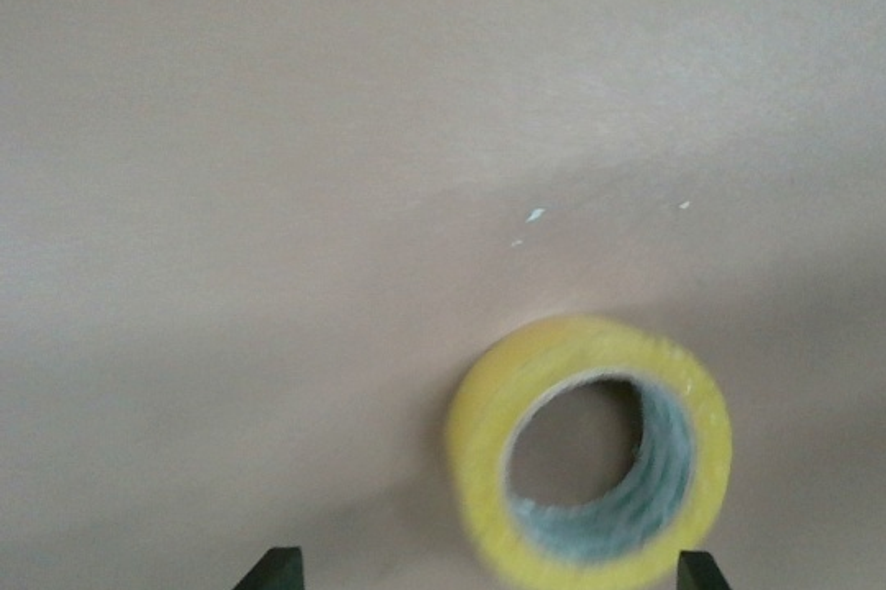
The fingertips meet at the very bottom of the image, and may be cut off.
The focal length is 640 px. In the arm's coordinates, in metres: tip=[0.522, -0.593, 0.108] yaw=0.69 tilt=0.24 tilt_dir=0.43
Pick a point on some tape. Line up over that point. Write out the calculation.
Tape: at (479, 458)
Spot straight below the gripper: (458, 495)
Gap right in the picture ≈ 0.008 m
Gap up in the picture ≈ 0.014 m
Picture right, in the arm's axes = (cos(yaw), sin(yaw)) = (cos(0.69), sin(0.69)) = (0.771, 0.637)
Picture up, in the arm's axes = (-sin(yaw), cos(yaw)) = (-0.637, 0.771)
Move = gap right × picture right + gap up × picture up = 0.008 × (0.771, 0.637) + 0.014 × (-0.637, 0.771) = (-0.003, 0.016) m
New position = tip + move = (0.522, -0.593) + (-0.003, 0.016) = (0.519, -0.577) m
Length of the move = √((-0.003)² + 0.016²) = 0.016 m
Lined up already (within 0.02 m)? 0.016 < 0.02, so yes
